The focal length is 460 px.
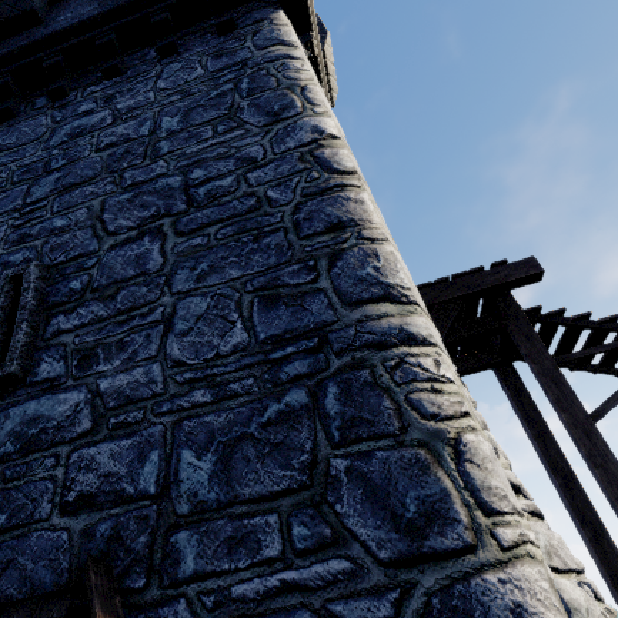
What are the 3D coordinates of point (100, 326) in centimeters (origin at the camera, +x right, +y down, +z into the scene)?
(-206, 17, 434)

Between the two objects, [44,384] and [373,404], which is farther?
[44,384]

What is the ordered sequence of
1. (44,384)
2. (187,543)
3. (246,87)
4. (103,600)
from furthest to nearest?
1. (246,87)
2. (44,384)
3. (187,543)
4. (103,600)

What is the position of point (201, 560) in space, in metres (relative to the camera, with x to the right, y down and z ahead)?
(-0.72, 1.68, 2.90)

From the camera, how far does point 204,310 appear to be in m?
4.18

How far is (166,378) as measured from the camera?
12.5 feet

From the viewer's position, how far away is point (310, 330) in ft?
12.5

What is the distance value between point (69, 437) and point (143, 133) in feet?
14.5

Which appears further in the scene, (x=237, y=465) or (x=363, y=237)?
(x=363, y=237)

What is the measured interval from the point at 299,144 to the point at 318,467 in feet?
12.2

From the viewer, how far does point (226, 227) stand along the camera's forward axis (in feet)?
15.7

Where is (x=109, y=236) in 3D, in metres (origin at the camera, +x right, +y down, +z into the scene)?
(-2.31, -0.83, 5.13)

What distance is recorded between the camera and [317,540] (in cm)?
286

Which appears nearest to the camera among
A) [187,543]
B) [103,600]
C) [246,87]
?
[103,600]

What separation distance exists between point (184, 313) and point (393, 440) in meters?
2.22

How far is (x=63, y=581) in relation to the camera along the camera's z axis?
2.97 m

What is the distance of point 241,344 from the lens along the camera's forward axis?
3.87m

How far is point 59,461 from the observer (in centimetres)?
354

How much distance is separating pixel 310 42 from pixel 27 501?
8342 millimetres

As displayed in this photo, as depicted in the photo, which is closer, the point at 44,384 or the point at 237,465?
the point at 237,465

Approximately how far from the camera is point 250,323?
13.1 feet

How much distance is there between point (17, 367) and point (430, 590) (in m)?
3.94

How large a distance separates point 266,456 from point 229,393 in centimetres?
63
